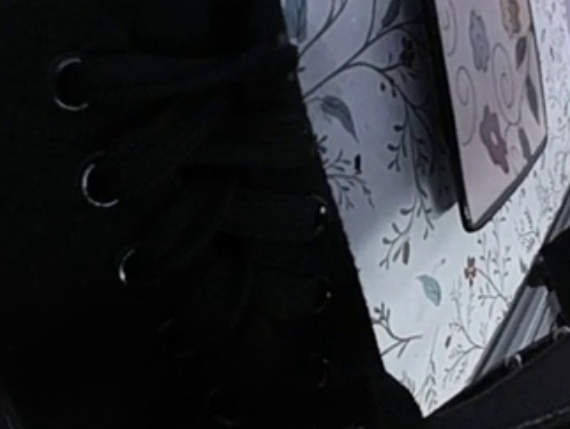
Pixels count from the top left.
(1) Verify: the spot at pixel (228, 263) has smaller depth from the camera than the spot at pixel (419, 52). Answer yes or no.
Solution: yes
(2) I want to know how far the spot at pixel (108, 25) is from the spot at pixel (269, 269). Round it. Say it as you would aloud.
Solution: five centimetres
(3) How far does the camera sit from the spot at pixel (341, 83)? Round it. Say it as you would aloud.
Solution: twenty-two centimetres
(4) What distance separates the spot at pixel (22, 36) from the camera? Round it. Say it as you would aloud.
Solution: eight centimetres
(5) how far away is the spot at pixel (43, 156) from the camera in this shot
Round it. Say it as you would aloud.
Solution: nine centimetres
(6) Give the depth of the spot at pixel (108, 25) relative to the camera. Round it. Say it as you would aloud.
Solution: nine centimetres
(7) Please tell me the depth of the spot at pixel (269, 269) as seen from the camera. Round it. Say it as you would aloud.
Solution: eleven centimetres
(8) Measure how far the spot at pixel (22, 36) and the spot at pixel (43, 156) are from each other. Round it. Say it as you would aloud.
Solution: two centimetres
